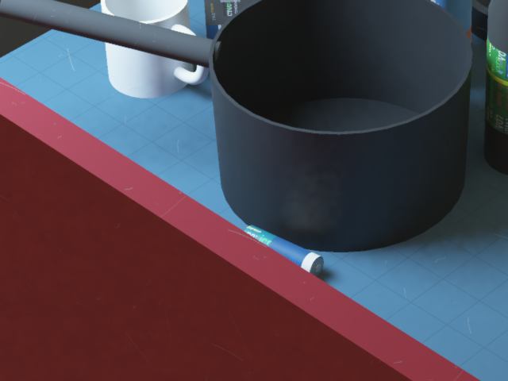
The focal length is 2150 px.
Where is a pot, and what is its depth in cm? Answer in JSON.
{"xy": [321, 90], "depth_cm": 177.0}
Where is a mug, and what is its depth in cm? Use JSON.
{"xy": [148, 67], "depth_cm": 177.4}
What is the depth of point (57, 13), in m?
1.657
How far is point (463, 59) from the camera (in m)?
1.654
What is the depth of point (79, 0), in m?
2.258
